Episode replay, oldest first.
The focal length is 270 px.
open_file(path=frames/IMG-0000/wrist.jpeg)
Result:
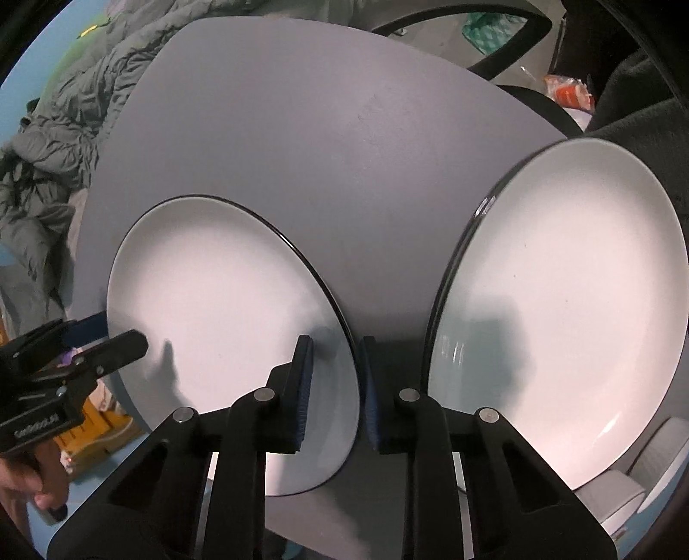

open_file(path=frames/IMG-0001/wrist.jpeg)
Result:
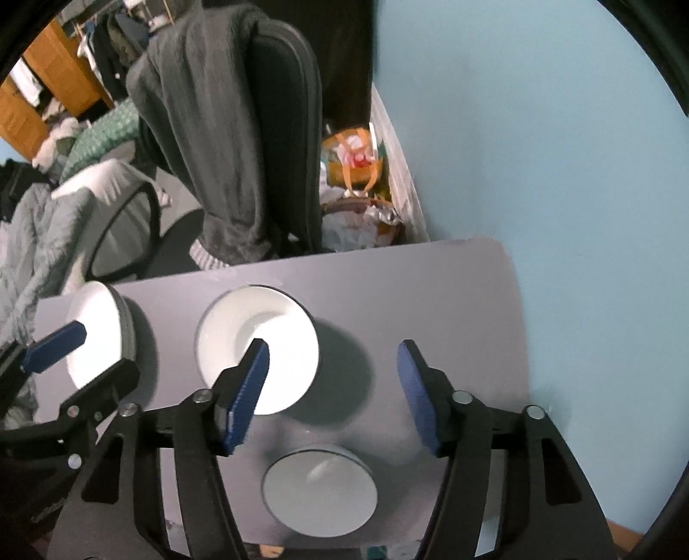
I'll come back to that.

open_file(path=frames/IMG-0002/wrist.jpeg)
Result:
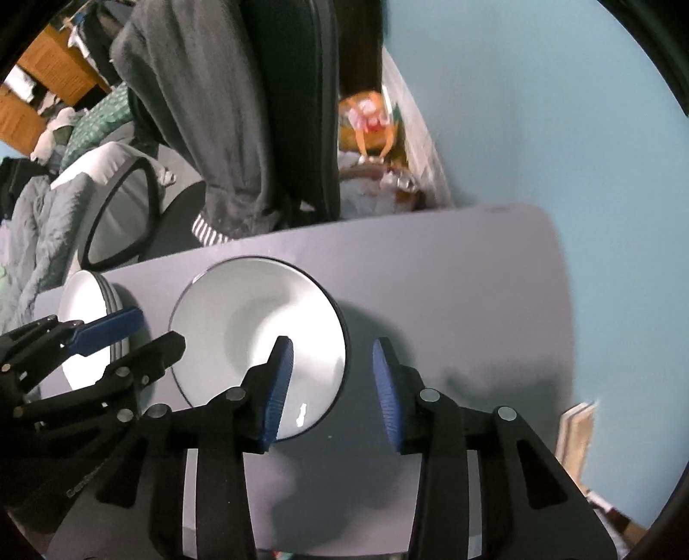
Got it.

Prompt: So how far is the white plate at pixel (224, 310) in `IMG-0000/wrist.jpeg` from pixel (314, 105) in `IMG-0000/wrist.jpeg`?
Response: It's about 5 in.

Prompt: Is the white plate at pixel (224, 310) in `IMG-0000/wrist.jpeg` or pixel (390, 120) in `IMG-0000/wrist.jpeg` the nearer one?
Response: Pixel (390, 120) in `IMG-0000/wrist.jpeg`, I think.

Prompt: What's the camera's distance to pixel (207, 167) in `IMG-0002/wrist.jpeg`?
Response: Roughly 16 in.

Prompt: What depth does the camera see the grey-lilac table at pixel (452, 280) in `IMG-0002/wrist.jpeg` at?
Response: Roughly 9 in from the viewpoint.

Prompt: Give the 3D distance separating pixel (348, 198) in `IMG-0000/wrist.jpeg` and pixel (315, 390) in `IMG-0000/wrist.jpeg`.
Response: My estimate is 4 in.

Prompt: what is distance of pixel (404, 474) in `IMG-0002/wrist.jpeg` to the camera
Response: It's 8 in away.

